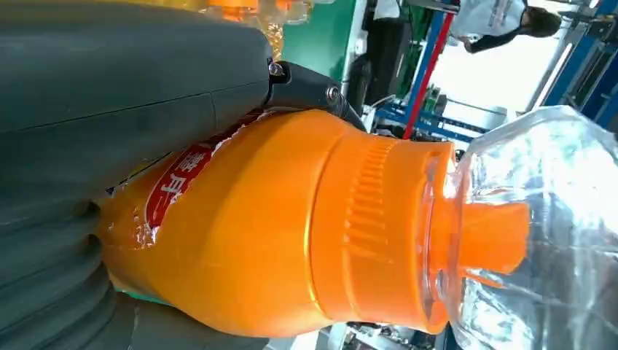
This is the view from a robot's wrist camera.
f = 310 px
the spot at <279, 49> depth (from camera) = 19 inches.
